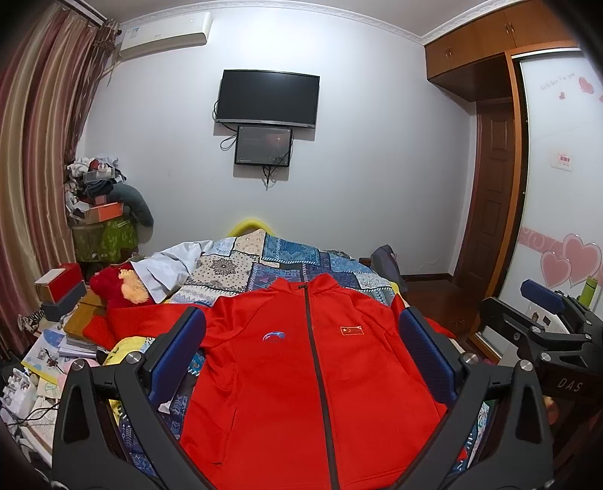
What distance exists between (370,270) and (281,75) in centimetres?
151.1

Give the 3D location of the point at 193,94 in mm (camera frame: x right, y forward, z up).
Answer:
(-845, 1400, 1161)

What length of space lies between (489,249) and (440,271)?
26.92 inches

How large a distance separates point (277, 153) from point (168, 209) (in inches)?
38.90

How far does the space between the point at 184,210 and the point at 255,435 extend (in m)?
1.739

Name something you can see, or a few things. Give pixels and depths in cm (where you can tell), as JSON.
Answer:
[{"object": "bed", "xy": [286, 264], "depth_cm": 100.2}, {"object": "red plush toy", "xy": [116, 286], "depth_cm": 55.8}, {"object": "TV", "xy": [268, 98], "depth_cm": 145.8}, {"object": "smaller monitor", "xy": [263, 146], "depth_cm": 156.1}, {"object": "air conditioner", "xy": [165, 36]}, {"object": "wooden wardrobe", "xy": [490, 41]}]

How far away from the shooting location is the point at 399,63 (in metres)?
1.519

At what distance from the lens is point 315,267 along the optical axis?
100.5cm

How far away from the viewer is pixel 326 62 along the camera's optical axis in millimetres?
1464

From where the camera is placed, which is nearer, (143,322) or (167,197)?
(143,322)

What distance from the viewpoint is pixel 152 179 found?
1552 millimetres

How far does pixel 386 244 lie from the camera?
2.041 m

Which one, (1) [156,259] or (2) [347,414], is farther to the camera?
(1) [156,259]

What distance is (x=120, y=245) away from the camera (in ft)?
4.327

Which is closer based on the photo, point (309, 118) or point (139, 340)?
point (139, 340)

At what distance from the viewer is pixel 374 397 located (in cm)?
32.2

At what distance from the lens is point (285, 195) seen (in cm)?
177.8

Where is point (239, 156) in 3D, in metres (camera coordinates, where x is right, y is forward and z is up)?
(-0.453, 1.560, 0.619)
